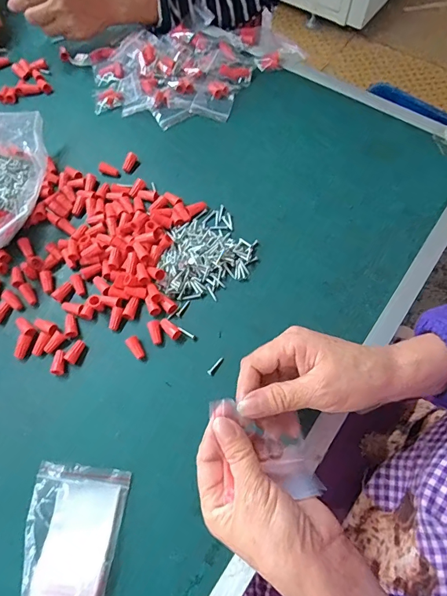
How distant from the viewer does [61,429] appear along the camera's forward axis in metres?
0.36

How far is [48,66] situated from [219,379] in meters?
0.51

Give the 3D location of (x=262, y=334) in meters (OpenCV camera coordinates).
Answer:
(0.038, 0.035, 0.381)

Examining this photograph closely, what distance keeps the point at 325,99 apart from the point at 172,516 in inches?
20.13

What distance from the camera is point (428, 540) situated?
0.28m

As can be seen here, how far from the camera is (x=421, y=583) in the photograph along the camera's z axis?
28.2cm

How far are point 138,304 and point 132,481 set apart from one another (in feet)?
0.53

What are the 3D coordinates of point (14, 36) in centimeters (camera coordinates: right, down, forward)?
(-30.4, -38.2, 56.9)

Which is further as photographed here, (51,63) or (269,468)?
(51,63)

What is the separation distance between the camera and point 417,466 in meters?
0.33

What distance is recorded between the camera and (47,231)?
1.441 ft

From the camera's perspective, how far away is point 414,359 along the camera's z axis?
28.5cm

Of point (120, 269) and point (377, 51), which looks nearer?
point (120, 269)

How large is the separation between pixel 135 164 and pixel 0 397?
0.964 ft

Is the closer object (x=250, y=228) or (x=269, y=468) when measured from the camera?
(x=269, y=468)

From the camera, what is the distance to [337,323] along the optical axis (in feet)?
1.27

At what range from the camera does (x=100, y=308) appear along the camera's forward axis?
0.39 m

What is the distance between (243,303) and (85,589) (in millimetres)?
268

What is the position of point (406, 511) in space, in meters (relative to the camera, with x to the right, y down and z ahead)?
(0.147, 0.172, 0.313)

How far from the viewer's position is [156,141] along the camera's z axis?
1.625ft

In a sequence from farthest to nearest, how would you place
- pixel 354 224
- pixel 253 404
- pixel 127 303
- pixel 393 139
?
pixel 393 139 > pixel 354 224 > pixel 127 303 > pixel 253 404

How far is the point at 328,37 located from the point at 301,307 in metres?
1.94

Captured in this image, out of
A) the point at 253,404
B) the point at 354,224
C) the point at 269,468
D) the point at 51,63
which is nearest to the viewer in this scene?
the point at 253,404
